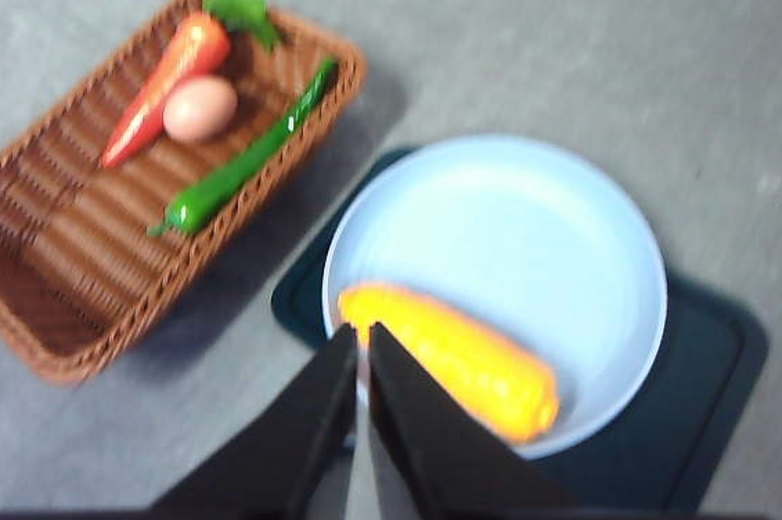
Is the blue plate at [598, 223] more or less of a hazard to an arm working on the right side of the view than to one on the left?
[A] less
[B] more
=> [B]
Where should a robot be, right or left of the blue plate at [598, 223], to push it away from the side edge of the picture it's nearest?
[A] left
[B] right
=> [B]
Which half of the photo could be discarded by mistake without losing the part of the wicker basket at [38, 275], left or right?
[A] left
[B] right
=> [B]
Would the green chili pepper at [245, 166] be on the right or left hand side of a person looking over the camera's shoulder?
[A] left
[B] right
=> [A]
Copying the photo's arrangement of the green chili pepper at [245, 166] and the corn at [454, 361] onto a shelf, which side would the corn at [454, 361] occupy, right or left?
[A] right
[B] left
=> [A]
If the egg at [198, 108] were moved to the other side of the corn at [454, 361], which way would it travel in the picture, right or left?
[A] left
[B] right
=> [B]
